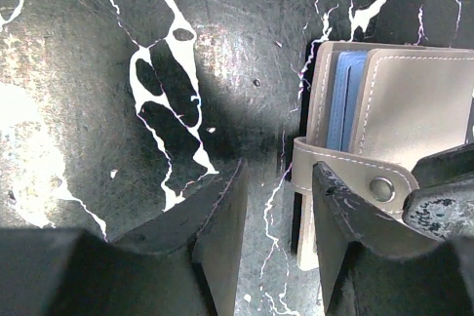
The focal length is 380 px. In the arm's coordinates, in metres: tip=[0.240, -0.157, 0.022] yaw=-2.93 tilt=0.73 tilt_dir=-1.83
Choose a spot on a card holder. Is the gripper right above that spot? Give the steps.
Card holder: pixel (411, 107)
Where the gripper would land: (266, 159)
Offset right in the image: about 0.052 m
Offset up in the image: about 0.025 m
Image right, in the arm's axes = (cos(yaw), sin(yaw)) = (cos(-2.93), sin(-2.93)) = (-0.978, -0.210)
Image up, in the arm's axes = (-sin(yaw), cos(yaw)) = (0.210, -0.978)
Move = offset right * image right + offset up * image up = 0.052 * (-0.978, -0.210) + 0.025 * (0.210, -0.978) = (-0.046, -0.035) m
New position = tip + move = (0.240, -0.157) + (-0.046, -0.035) = (0.194, -0.192) m
Distance to move = sqrt((-0.046)^2 + (-0.035)^2) = 0.058 m
Lined up (within 0.02 m)? 0.058 >= 0.02, so no
